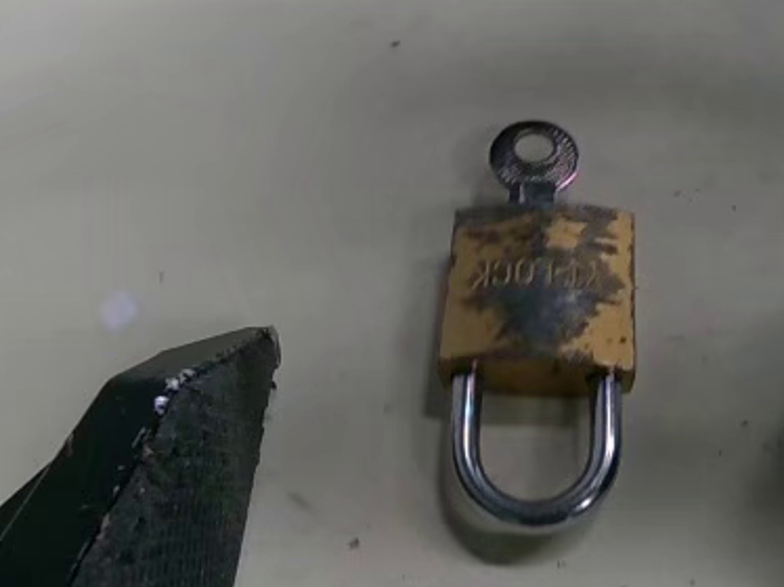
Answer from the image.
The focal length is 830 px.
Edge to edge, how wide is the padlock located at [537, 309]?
To fit around the padlock located at [537, 309], the fingers should spread 2.2 cm.
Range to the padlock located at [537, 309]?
Seen from the camera, the padlock located at [537, 309] lies at a depth of 9.4 cm.
